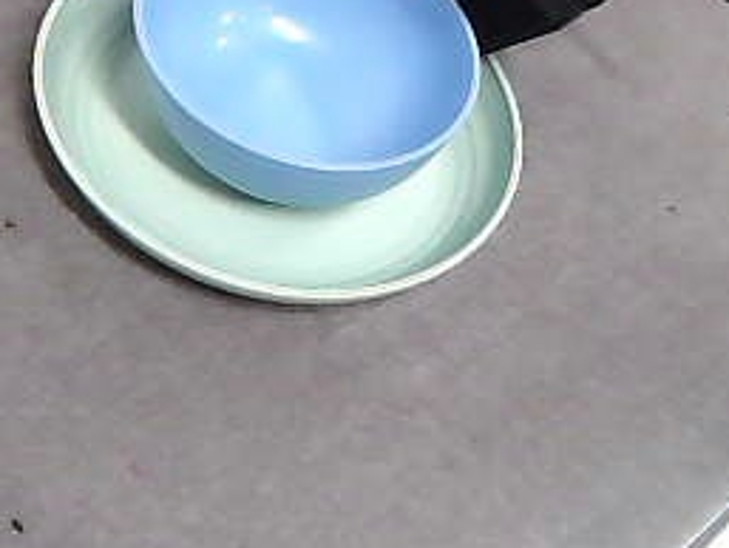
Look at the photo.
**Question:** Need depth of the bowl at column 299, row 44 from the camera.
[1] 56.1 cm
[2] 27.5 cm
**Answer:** 1

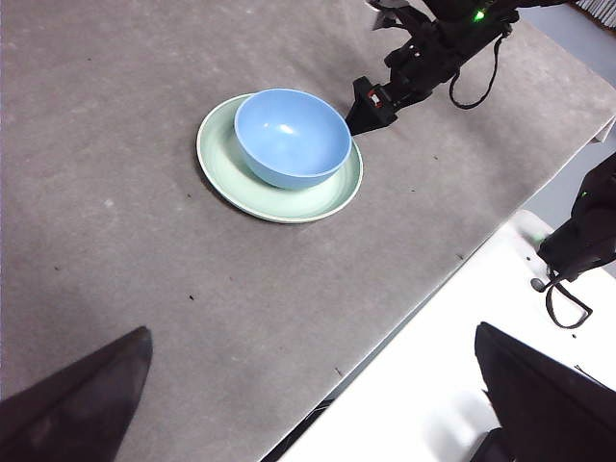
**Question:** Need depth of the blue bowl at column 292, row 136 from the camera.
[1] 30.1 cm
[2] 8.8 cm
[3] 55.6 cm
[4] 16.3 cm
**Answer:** 3

